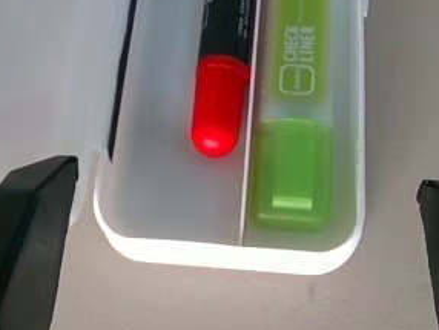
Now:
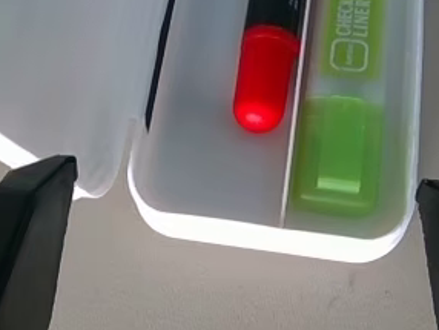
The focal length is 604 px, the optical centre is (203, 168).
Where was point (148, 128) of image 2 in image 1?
[111, 158]
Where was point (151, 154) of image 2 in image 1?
[115, 183]
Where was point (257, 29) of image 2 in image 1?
[209, 59]
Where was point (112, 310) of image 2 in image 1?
out of view
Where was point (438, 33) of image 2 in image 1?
[380, 53]
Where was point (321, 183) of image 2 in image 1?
[276, 202]
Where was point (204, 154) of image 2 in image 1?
[166, 180]
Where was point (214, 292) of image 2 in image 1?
[181, 311]
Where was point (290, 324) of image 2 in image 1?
out of view
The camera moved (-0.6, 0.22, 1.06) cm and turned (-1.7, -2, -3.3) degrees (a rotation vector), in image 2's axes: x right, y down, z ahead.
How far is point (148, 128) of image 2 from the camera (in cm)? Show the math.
Same point in image 1: (111, 158)
Lens distortion: small
Corrected for the turn = (111, 158) rotated by (1.7, 2, 3.3) degrees = (134, 135)
Parallax in x = 134 - 148 = -14 px
Pixels from centre = 134 - 203 = -69 px
Depth = (focal length * move right - pixels from centre * move ahead) / parallax = (604 * (-0.6) - (-69) * 1.06) / (-14) = (-362.4 - (-73.14)) / (-14) = -289.26 / (-14) = 20.7 cm
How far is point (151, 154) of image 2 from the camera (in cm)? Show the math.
Same point in image 1: (115, 183)
Lens distortion: small
Corrected for the turn = (115, 183) rotated by (1.7, 2, 3.3) degrees = (136, 161)
Parallax in x = 136 - 151 = -15 px
Pixels from centre = 136 - 203 = -67 px
Depth = (focal length * move right - pixels from centre * move ahead) / parallax = (604 * (-0.6) - (-67) * 1.06) / (-15) = (-362.4 - (-71.02)) / (-15) = -291.38 / (-15) = 19.4 cm
